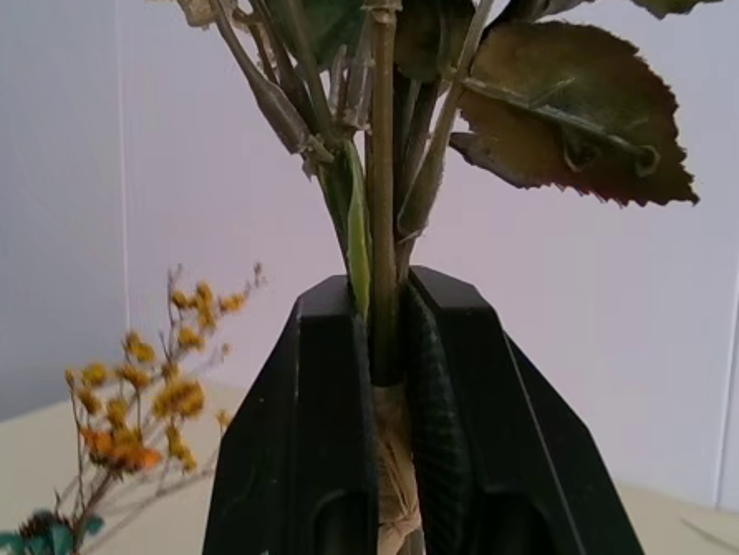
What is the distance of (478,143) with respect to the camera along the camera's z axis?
0.107 metres

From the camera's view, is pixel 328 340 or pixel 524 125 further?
pixel 524 125

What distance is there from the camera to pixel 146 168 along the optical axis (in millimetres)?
827

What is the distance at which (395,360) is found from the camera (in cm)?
9.1

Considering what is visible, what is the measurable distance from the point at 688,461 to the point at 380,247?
0.644 meters

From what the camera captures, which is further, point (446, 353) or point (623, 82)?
point (623, 82)

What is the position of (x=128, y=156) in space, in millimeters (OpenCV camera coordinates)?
(-317, -159, 836)

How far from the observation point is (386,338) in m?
0.092

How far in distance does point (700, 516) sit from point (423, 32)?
2.117 feet

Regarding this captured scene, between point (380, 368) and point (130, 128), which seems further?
point (130, 128)

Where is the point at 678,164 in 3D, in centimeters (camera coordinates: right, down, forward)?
(4.7, -1.7, 10.2)

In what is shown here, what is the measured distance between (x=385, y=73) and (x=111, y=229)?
857 mm

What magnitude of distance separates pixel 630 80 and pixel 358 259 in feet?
0.164

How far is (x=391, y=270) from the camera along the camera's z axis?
92 mm

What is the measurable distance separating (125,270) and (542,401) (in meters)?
0.877

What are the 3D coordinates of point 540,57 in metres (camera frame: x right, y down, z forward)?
(0.026, -0.034, 0.101)

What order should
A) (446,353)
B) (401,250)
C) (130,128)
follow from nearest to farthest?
(446,353), (401,250), (130,128)

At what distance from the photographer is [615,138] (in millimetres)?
100

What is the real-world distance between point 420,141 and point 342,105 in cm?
1.3

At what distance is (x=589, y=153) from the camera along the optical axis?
10.1 centimetres

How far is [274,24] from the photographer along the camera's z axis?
9.7cm

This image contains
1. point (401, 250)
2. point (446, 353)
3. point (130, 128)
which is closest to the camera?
point (446, 353)

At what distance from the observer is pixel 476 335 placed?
0.076 metres
